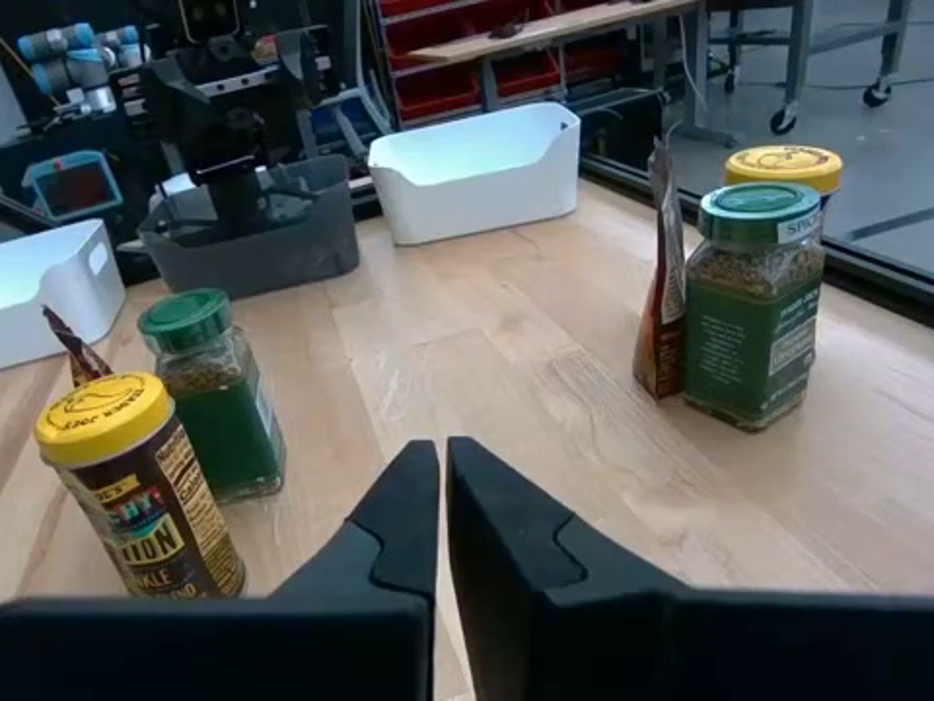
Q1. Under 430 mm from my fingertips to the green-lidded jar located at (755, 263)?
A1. Yep.

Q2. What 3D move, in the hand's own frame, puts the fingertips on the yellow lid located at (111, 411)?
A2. Left by 107 mm, then down by 45 mm, then forward by 111 mm.

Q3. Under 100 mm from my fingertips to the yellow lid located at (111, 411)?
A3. Nope.

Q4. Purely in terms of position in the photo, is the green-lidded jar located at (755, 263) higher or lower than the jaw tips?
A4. Higher.

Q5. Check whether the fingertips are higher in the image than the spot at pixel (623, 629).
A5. Yep.

